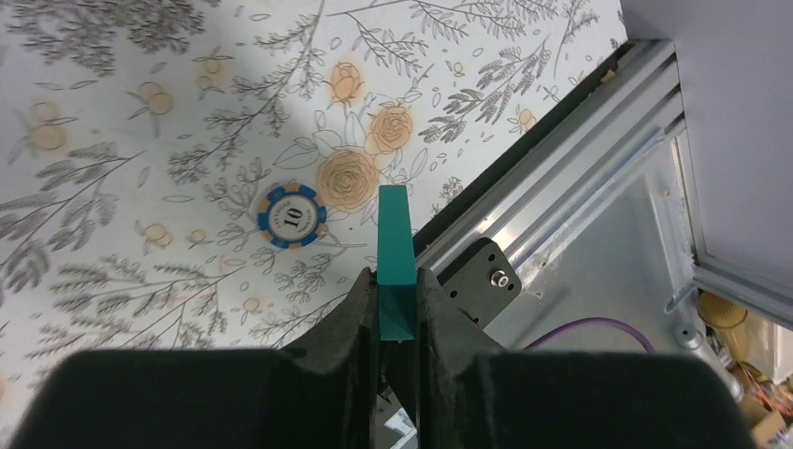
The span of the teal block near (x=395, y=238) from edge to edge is 0.013 m.
